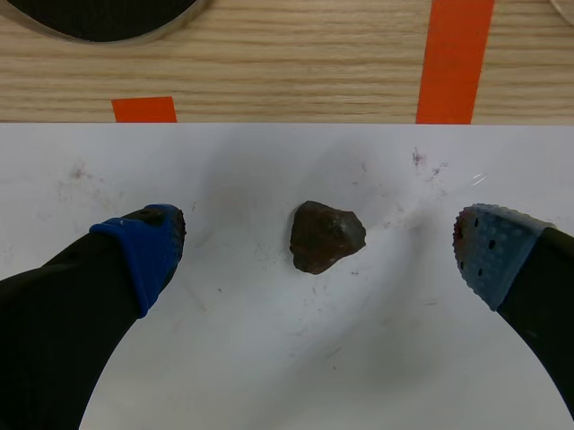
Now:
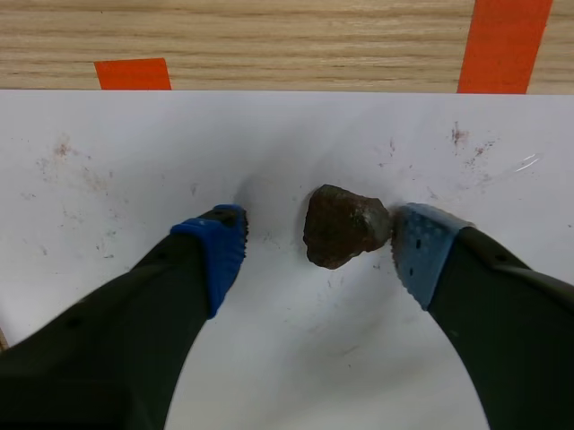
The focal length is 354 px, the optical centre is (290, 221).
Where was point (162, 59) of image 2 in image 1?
[170, 97]
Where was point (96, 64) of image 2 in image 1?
[113, 101]
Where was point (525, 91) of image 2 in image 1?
[469, 122]
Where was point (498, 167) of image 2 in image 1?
[453, 185]
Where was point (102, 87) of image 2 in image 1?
[117, 120]
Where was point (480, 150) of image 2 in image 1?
[436, 170]
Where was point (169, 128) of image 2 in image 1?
[173, 154]
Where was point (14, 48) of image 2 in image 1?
[43, 89]
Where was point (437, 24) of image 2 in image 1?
[396, 70]
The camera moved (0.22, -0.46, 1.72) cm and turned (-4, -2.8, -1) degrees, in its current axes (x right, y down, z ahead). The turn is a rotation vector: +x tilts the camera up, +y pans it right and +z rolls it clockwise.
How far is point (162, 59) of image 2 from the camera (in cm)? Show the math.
In image 1: (170, 97)
Lens distortion: small
Corrected for the turn = (170, 97) rotated by (4, 2.8, 1) degrees = (188, 69)
Parallax in x = 188 − 162 = 26 px
Pixels from centre = 188 − 290 = -102 px
Depth = (focal length × move right − pixels from centre × move ahead) ÷ parallax = (354 × 0.22 − (-102) × 1.72) ÷ 26 = (77.88 − (-175.44)) ÷ 26 = 253.32 ÷ 26 = 9.7 cm
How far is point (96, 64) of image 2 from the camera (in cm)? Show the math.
In image 1: (113, 101)
Lens distortion: small
Corrected for the turn = (113, 101) rotated by (4, 2.8, 1) degrees = (132, 73)
Parallax in x = 132 − 96 = 36 px
Pixels from centre = 132 − 290 = -158 px
Depth = (focal length × move right − pixels from centre × move ahead) ÷ parallax = (354 × 0.22 − (-158) × 1.72) ÷ 36 = (77.88 − (-271.76)) ÷ 36 = 349.64 ÷ 36 = 9.7 cm
